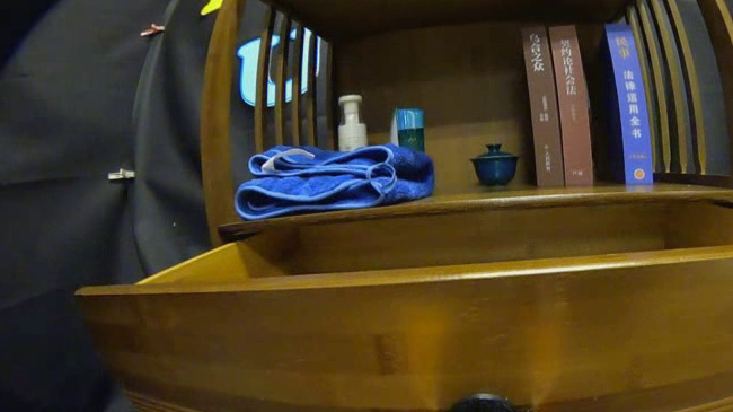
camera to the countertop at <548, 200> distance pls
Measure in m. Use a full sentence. Relative to the camera, the countertop at <548, 200> sits at a depth of 0.280 m.
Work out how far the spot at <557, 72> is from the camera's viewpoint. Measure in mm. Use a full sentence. From the lens, the spot at <557, 72> is about 431 mm away.
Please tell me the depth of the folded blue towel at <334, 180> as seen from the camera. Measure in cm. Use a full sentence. The folded blue towel at <334, 180> lies at roughly 34.7 cm from the camera.
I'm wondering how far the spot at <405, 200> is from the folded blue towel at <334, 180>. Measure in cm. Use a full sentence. In the real scene, the folded blue towel at <334, 180> and the spot at <405, 200> are separated by 7.3 cm, point to point.
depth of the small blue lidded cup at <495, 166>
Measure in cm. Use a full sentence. The depth of the small blue lidded cup at <495, 166> is 51.0 cm.
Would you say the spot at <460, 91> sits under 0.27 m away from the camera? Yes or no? No
